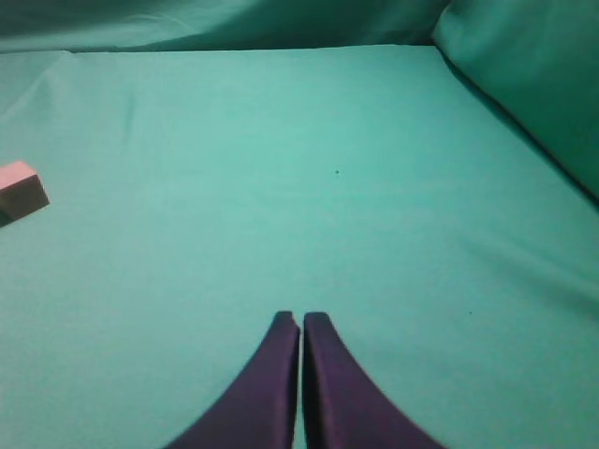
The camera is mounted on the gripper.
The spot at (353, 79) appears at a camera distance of 22.1 inches.
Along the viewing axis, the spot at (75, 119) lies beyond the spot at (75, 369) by 9.6 inches.
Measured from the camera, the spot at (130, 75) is 23.1 inches away.
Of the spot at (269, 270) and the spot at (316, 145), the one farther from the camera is the spot at (316, 145).
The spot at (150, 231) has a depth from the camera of 13.2 inches.
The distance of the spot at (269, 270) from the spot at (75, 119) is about 12.6 inches.
